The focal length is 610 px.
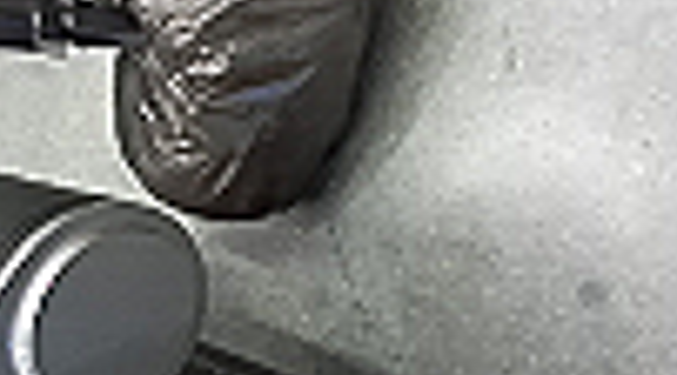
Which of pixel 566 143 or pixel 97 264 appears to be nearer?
pixel 97 264

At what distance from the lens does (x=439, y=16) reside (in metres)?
0.58

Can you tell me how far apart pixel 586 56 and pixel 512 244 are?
0.572 feet

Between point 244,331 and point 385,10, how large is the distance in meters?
0.41

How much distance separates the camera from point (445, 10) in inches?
22.62

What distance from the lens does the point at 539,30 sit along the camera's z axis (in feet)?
1.70

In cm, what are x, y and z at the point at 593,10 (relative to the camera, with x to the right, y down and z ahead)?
(21.4, -15.0, 48.8)

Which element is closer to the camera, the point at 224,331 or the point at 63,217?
the point at 63,217

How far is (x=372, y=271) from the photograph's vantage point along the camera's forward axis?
2.047 ft

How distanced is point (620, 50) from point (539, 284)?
0.21m

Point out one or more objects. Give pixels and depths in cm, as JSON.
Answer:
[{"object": "trash bag", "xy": [251, 90], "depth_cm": 52.7}]

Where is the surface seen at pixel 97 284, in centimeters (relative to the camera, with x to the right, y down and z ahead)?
(-11.7, 4.8, 31.6)

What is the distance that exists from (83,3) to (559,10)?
1.344 ft

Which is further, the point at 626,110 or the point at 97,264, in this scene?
the point at 626,110

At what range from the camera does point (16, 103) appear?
1119mm

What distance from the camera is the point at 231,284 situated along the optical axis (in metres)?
0.76

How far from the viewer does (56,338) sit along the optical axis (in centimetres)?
30.8

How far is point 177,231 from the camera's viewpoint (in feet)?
1.16
